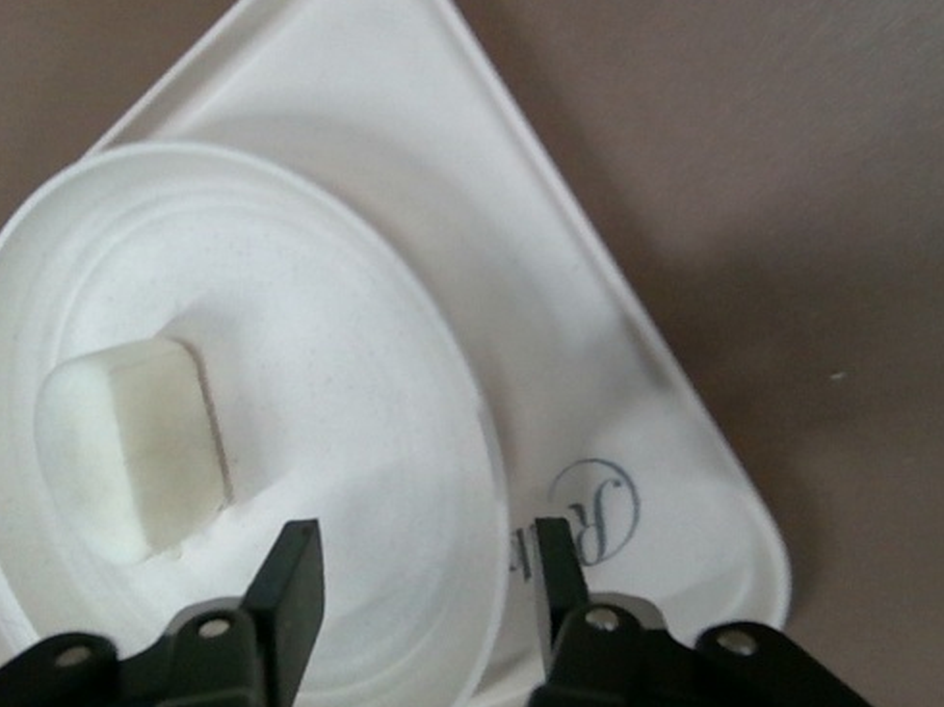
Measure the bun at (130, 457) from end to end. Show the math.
Actual size: about 5.9 cm
Edges: (102, 352), (157, 553)
Size in the image = sqrt((157 - 102)^2 + (553 - 352)^2) = 208 px
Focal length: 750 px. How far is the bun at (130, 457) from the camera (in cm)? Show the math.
Depth = focal length * actual size / size in the image = 750 * 5.9 / 208 = 21.3 cm
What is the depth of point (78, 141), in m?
0.252
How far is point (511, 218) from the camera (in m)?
0.197
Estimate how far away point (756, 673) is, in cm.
10.0
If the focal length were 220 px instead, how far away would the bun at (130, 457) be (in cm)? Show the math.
Depth = focal length * actual size / size in the image = 220 * 5.9 / 208 = 6.2 cm
